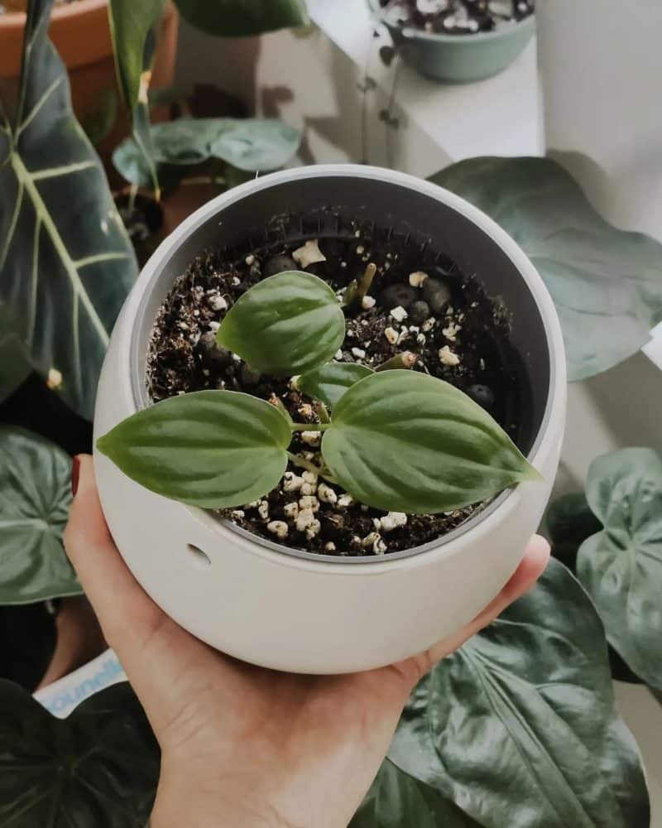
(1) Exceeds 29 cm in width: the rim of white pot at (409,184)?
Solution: Nope
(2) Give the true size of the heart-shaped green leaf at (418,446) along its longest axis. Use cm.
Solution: I make the heart-shaped green leaf at (418,446) about 5.8 cm.
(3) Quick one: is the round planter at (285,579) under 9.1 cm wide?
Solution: Nope
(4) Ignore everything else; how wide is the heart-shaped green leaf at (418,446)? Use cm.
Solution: It measures about 3.7 cm.
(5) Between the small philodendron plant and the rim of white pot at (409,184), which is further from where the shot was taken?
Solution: The rim of white pot, it's more distant.
